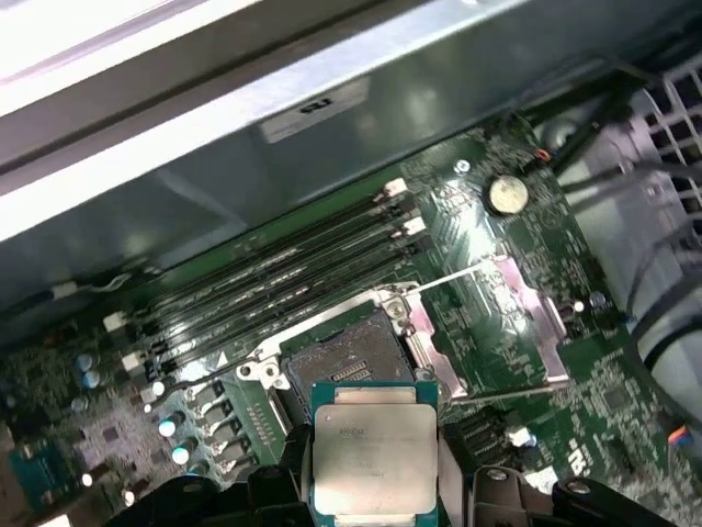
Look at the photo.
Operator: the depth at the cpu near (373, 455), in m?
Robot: 0.150
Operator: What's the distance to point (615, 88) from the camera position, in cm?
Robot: 24.0
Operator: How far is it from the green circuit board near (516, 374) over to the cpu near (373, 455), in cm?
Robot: 11.3
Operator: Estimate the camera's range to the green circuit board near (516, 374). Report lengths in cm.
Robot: 22.9
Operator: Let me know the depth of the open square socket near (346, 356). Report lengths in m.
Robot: 0.221
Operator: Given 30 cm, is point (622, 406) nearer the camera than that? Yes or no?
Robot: yes
